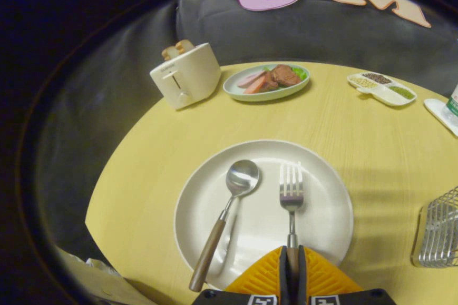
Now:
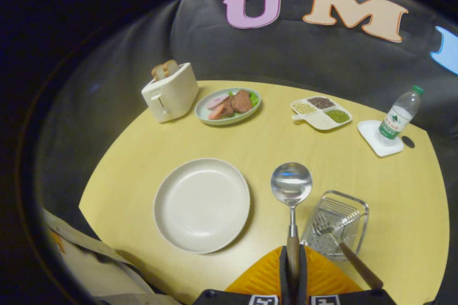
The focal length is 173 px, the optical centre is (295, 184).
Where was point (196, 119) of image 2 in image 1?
[226, 99]
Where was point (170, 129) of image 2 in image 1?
[192, 115]
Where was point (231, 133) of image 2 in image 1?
[280, 110]
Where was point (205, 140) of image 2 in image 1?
[245, 121]
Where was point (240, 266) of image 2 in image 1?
hidden
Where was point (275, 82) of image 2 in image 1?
[311, 61]
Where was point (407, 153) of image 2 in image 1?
out of view
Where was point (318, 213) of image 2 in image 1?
[431, 209]
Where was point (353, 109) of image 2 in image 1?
[411, 87]
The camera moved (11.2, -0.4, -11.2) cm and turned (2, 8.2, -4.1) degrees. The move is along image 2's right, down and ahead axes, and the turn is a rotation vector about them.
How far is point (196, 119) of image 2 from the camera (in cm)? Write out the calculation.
In image 1: (226, 99)
Lens distortion: too large to triangulate
Depth by eye ≈ 44.9 cm
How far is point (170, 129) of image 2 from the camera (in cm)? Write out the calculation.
In image 1: (192, 115)
Lens distortion: too large to triangulate
Depth by eye ≈ 42.2 cm
